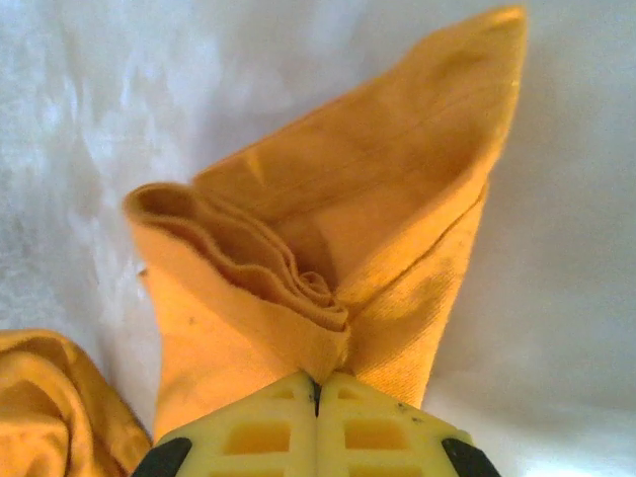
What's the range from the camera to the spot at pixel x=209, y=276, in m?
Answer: Approximately 0.106 metres
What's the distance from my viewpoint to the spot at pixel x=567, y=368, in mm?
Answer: Approximately 78 millimetres
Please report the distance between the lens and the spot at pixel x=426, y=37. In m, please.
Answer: Approximately 0.082 metres
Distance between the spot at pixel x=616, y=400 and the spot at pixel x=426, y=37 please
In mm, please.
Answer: Approximately 80 millimetres
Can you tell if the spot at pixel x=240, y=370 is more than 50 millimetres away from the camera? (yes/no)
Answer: Yes
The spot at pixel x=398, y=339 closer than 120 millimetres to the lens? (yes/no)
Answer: Yes
